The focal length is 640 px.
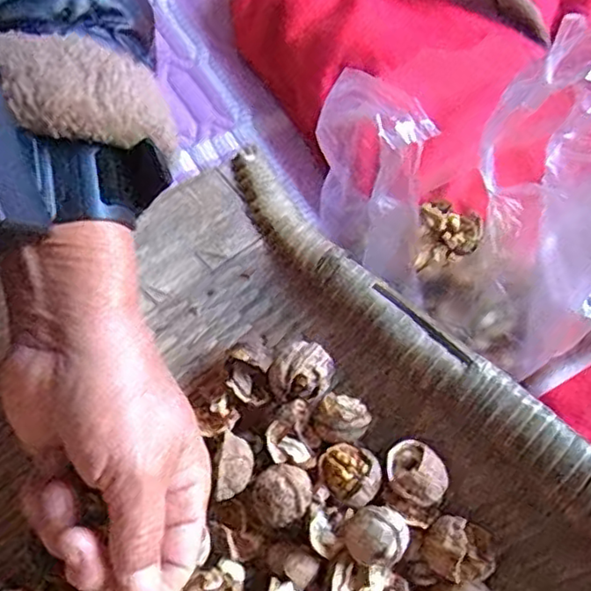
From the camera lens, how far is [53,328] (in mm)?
257

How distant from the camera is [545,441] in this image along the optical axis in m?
0.31

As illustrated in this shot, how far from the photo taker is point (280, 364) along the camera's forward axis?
0.33 meters

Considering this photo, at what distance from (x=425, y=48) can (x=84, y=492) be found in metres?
0.40

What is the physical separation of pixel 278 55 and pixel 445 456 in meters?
0.36

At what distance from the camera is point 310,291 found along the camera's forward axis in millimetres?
361

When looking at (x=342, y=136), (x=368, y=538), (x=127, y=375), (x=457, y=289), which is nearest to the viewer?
(x=127, y=375)

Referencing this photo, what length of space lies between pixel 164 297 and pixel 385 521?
0.525ft

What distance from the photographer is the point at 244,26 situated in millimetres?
564

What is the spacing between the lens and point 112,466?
24.4 centimetres

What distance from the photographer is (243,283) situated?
365 millimetres

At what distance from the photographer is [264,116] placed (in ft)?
1.75

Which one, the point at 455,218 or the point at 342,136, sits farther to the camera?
the point at 455,218

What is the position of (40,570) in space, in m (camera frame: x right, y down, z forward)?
(-0.115, 0.124, 0.297)

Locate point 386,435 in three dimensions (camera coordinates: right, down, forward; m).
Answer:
(0.051, 0.078, 0.353)

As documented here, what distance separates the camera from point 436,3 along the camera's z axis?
536 mm

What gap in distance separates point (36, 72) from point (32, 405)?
129mm

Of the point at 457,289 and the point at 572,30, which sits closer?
the point at 572,30

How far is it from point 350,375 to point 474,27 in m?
0.33

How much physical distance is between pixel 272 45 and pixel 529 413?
37.4 cm

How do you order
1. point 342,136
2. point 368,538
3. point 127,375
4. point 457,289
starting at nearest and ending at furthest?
point 127,375, point 368,538, point 342,136, point 457,289

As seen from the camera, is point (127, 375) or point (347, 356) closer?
point (127, 375)

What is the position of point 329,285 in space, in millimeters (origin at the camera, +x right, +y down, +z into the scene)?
(19, -6, 358)
